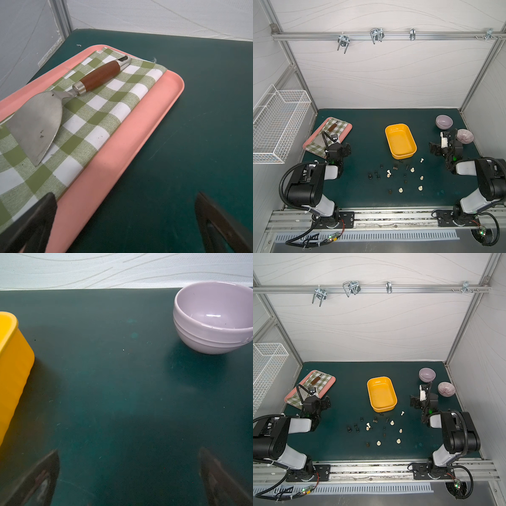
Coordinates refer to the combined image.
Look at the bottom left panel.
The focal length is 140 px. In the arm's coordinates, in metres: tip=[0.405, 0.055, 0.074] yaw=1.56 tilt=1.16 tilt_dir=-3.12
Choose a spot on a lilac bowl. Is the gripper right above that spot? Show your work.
Lilac bowl: at (222, 317)
Going straight down, the gripper lands at: (129, 474)
Gap right in the image ~ 0.161 m
Gap up in the image ~ 0.205 m
Image right, in the arm's axes = (cos(yaw), sin(yaw)) = (cos(1.56), sin(1.56)) = (0.011, 1.000)
Image up, in the arm's axes = (-sin(yaw), cos(yaw)) = (-1.000, 0.011)
Move = gap right * image right + gap up * image up = 0.161 * (0.011, 1.000) + 0.205 * (-1.000, 0.011) = (-0.203, 0.163) m
Goal = tip + move = (0.405, 0.055) + (-0.203, 0.163) = (0.202, 0.218) m
Length of the move = sqrt((-0.203)**2 + 0.163**2) = 0.260 m
Lined up (within 0.02 m)? 0.260 >= 0.02, so no
